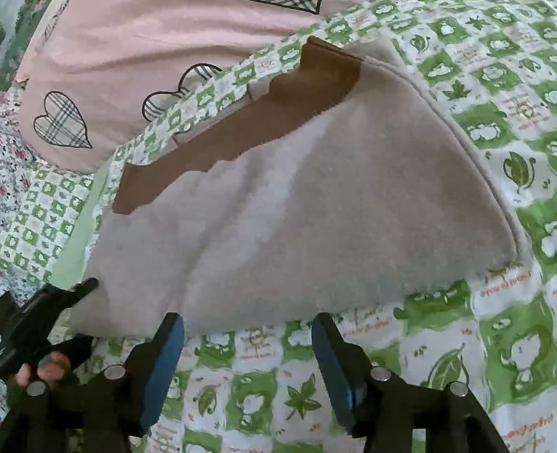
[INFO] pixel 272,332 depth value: 7 inches
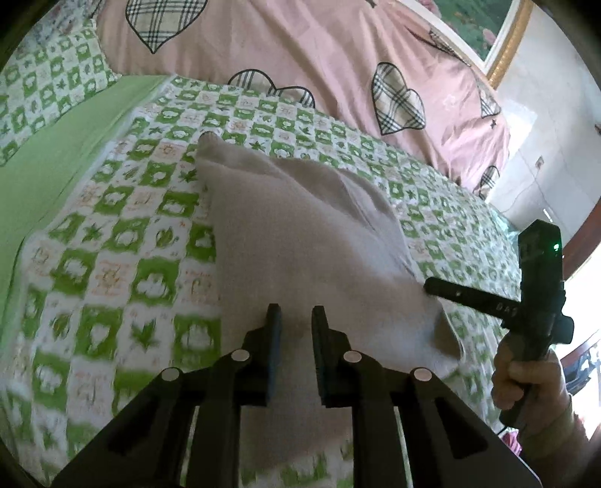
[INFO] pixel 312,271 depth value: 7 inches
